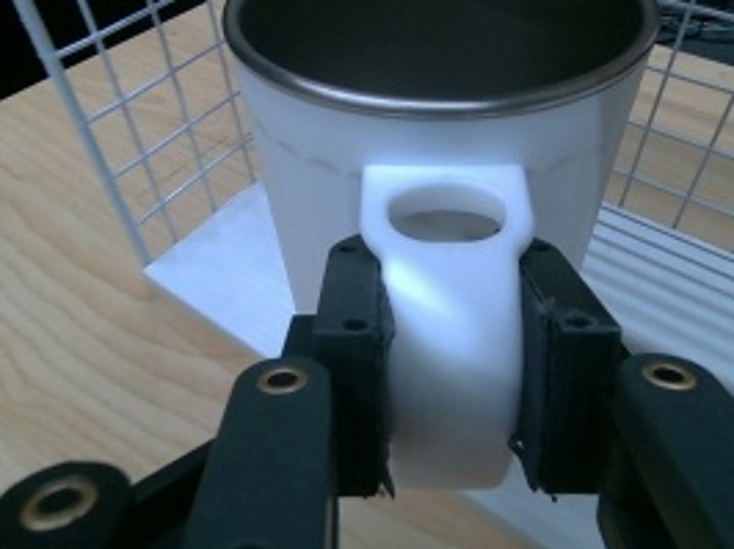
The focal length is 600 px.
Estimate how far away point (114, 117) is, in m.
0.372
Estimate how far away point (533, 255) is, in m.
0.088
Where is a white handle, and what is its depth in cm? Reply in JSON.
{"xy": [464, 324], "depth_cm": 7.9}
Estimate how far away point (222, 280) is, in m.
0.258
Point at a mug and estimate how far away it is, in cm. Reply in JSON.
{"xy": [475, 136], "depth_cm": 9.2}
